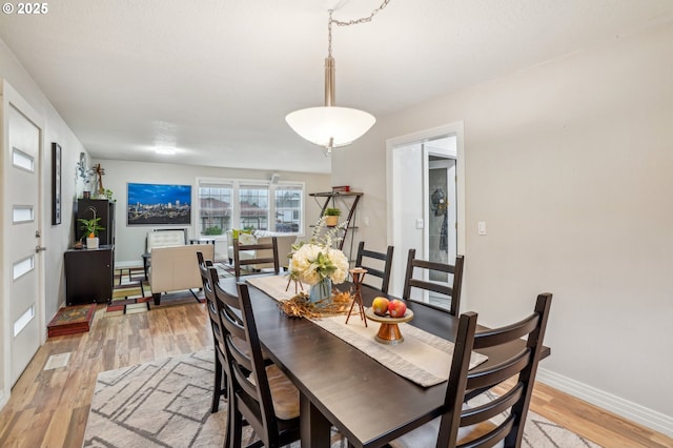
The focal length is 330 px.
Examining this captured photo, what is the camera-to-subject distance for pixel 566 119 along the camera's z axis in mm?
2338

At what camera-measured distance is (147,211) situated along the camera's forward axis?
24.5ft

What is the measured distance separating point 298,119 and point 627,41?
2091 mm

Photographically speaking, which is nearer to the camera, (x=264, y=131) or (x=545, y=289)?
(x=545, y=289)

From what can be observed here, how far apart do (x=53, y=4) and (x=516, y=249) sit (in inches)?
133

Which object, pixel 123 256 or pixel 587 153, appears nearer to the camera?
pixel 587 153

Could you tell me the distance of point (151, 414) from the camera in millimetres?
2033

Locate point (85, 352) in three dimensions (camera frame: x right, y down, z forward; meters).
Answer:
(-2.20, 1.13, 2.93)

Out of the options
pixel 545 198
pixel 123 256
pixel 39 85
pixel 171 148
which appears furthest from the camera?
pixel 123 256

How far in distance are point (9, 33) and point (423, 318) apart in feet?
9.93

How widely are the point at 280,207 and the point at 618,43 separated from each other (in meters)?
7.82

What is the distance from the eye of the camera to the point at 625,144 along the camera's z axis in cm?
207

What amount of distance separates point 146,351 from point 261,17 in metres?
2.83

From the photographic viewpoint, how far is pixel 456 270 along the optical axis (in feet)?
6.20

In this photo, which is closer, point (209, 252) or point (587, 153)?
point (587, 153)

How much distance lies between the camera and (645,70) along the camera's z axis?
6.56 ft

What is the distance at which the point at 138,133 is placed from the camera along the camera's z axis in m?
4.73

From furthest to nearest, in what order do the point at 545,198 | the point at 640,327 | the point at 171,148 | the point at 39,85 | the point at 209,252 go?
the point at 171,148 → the point at 209,252 → the point at 39,85 → the point at 545,198 → the point at 640,327

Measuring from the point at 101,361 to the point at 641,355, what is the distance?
3885 millimetres

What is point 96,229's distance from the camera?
15.3 feet

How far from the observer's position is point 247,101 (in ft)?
11.1

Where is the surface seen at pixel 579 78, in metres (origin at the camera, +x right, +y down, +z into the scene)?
(1.66, -0.99, 2.27)

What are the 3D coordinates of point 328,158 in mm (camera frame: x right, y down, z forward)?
(-165, -1371, 6961)
